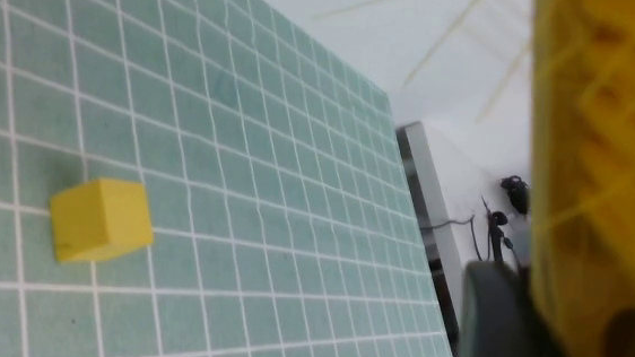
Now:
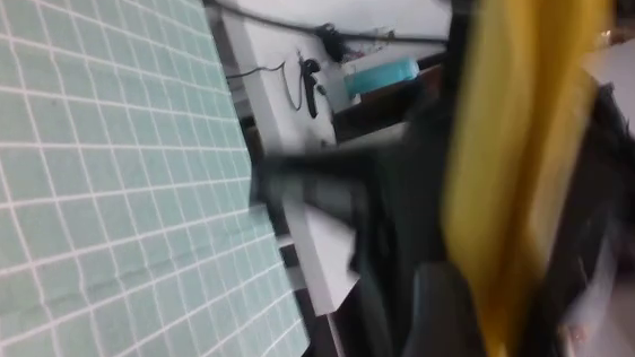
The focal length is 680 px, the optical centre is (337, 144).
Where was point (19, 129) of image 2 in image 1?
[260, 280]
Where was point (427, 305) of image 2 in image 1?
on the gripper
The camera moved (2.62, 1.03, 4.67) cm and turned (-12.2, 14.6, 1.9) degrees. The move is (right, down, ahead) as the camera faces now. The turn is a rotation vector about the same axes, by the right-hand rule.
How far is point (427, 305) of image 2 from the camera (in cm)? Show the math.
Match in image 1: it moves with the camera, so can't triangulate
Estimated depth ≈ 9.7 cm
